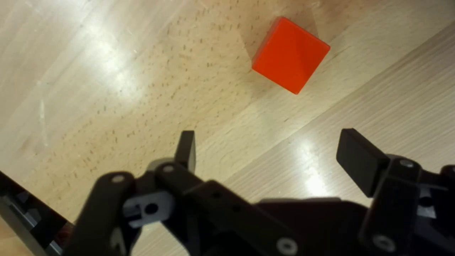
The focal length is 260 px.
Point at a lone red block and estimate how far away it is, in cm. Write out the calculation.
Position in the image: (291, 55)
Opposite edges: (273, 81), (305, 30)
Size in the image = sqrt((305 - 273)^2 + (81 - 30)^2) = 60 px
Physical size ≈ 3.6 cm
Distance = focal length * physical size / size in the image = 260 * 3.6 / 60 = 15.6 cm
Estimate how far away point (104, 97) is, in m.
0.218
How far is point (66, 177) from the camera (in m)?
0.256
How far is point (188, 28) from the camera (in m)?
0.192
